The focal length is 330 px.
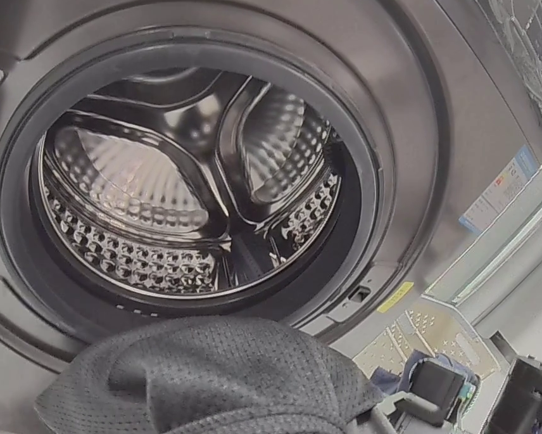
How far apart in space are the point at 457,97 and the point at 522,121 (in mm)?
99

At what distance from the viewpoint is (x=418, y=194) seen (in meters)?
0.292

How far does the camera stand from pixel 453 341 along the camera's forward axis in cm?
88.2

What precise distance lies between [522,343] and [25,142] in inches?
95.87

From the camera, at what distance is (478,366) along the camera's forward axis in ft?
2.577

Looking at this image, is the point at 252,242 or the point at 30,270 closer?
the point at 30,270

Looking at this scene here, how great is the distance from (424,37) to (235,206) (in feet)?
1.490

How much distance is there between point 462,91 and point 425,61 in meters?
0.047

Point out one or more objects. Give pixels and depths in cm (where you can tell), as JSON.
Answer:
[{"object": "garment", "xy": [207, 414]}, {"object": "drum", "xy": [184, 198], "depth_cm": 57.3}]

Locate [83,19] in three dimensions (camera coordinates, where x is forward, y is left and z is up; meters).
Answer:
(0.159, 0.109, 0.109)

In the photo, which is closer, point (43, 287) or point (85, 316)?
point (43, 287)

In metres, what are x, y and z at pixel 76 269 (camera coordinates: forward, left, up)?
(0.319, 0.202, -0.053)

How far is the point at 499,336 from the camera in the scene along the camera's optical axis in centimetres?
176.2

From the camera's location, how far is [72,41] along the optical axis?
16.3cm

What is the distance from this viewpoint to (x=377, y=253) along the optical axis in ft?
1.089

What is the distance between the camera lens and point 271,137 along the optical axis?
540mm

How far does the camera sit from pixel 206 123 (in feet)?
1.619

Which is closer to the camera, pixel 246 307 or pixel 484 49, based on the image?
pixel 484 49
